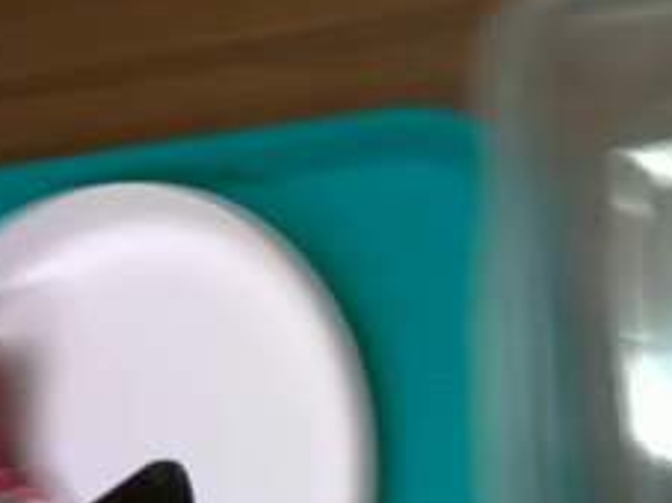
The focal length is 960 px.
Q1. Which one is farther, camera-wise: the spot at (182,332) or the spot at (501,190)? Reply in plain English.
A1. Looking at the spot at (182,332) and the spot at (501,190), the one further back is the spot at (182,332).

Q2. Distance of the spot at (190,326) from the lens? Use cm. Reply in plain English.
A2. The camera is separated from the spot at (190,326) by 33.2 cm.

Q3. In this picture, how far from the camera is the spot at (72,282)? Use cm. Reply in plain English.
A3. The distance from the camera to the spot at (72,282) is 35.9 cm.

Q4. How far into the scene is the spot at (122,433), counting from the camera? Use cm. Reply in plain English.
A4. The camera sees the spot at (122,433) at a depth of 34.1 cm.

Q5. Straight-line distance, the spot at (72,282) to the spot at (190,326)? Use cm. Reply in plain English.
A5. Taking depth into account, the spot at (72,282) and the spot at (190,326) are 5.4 cm apart.

Q6. Give me the range from the camera to the spot at (270,220). Use cm. Reply in plain English.
A6. The spot at (270,220) lies at roughly 33.4 cm from the camera.

Q7. Q: distance between the spot at (182,332) and the spot at (270,220)? Use cm. Reply in plain English.
A7. The segment joining the spot at (182,332) and the spot at (270,220) has a length of 4.7 cm.

Q8. Estimate the camera's range to the spot at (276,359). Use cm. Reply in plain English.
A8. The camera sees the spot at (276,359) at a depth of 31.2 cm.

